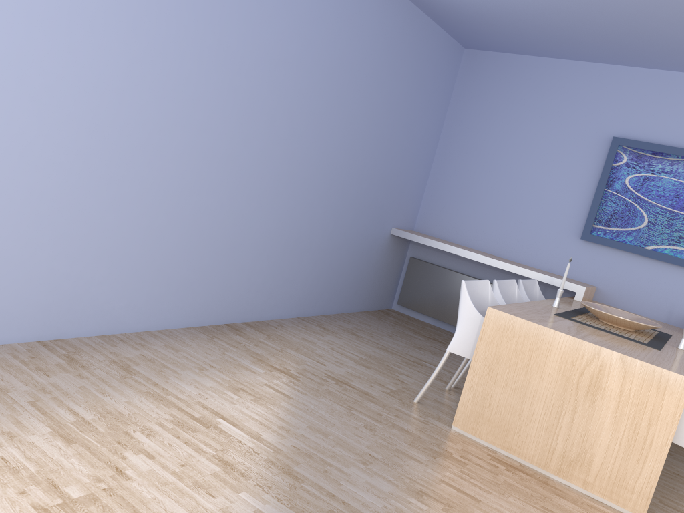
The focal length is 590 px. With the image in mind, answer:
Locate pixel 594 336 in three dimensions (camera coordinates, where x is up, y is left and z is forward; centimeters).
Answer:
(-43, -134, 314)

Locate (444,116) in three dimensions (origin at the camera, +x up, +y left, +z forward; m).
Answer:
(1.39, -1.02, 5.88)

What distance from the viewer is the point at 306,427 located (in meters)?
2.83

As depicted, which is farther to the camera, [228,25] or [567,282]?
[567,282]

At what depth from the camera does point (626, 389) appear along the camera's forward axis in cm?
282

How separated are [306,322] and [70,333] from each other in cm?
197

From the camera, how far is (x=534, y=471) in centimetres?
302

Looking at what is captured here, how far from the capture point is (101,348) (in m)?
3.12

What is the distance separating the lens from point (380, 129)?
5.01 metres

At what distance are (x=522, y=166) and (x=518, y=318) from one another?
2.72 m

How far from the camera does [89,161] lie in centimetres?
295

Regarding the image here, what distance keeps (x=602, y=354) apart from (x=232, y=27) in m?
2.68

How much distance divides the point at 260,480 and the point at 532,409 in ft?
5.00

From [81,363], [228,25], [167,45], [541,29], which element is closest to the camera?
[81,363]

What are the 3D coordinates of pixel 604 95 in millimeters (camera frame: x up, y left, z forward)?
(1384, -2259, 5103)

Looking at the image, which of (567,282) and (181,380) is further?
(567,282)

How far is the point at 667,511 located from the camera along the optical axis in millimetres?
2958

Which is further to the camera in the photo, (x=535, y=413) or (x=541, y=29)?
(x=541, y=29)

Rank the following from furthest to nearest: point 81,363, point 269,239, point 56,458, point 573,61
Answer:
point 573,61, point 269,239, point 81,363, point 56,458

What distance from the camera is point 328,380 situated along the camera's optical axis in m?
3.55

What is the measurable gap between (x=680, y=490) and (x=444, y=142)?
3.67 metres

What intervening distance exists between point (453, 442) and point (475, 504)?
601mm

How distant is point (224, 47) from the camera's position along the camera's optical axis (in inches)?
135
